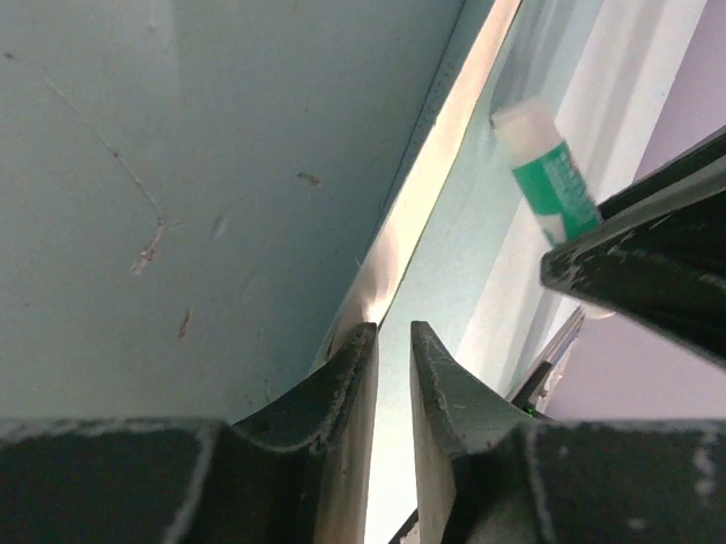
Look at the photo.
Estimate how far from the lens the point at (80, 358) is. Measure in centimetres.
About 8.1 centimetres from the camera.

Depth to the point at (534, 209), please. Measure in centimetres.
I'd say 16.7 centimetres.

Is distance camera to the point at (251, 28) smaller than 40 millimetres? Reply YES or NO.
NO

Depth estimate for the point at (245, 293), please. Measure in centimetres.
10.5 centimetres, roughly.

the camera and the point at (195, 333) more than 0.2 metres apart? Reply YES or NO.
NO

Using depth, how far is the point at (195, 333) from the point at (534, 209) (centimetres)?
I get 11.9 centimetres.

